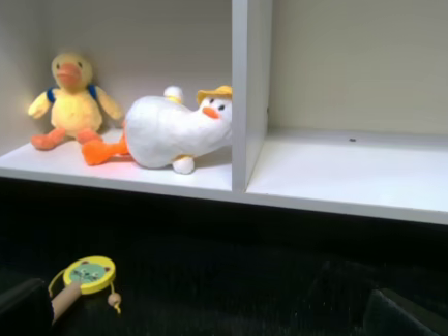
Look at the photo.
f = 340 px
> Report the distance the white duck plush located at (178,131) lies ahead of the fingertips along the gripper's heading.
~25.0 cm
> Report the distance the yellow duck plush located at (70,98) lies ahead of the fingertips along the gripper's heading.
~36.4 cm
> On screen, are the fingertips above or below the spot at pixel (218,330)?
above
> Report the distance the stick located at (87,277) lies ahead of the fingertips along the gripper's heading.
~17.2 cm
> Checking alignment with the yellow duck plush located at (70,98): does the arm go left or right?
left
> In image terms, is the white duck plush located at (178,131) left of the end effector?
yes
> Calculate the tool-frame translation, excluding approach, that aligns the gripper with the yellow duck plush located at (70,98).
left by 19.2 cm; down by 3.5 cm
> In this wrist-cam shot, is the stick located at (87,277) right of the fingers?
no
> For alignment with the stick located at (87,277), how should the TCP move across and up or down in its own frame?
left by 12.5 cm; down by 16.2 cm
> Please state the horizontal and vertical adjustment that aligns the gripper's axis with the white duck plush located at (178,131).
left by 3.9 cm; down by 4.0 cm
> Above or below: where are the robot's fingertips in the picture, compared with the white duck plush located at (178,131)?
below
